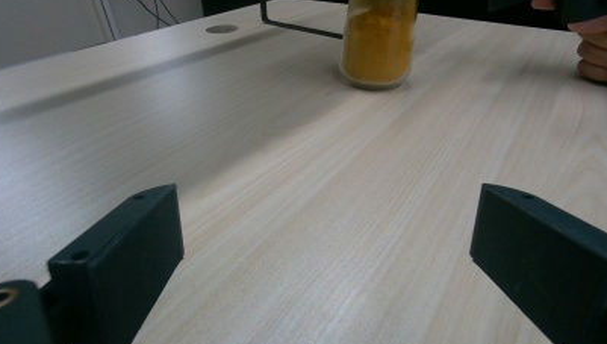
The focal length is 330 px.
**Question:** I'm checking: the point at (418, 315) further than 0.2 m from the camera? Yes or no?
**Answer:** No

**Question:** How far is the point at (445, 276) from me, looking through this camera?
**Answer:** 17.9 cm

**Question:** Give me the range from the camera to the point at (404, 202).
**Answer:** 22.6 cm

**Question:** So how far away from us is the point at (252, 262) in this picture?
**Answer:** 18.6 cm

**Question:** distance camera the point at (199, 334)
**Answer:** 15.3 cm

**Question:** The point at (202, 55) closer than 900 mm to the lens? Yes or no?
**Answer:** Yes

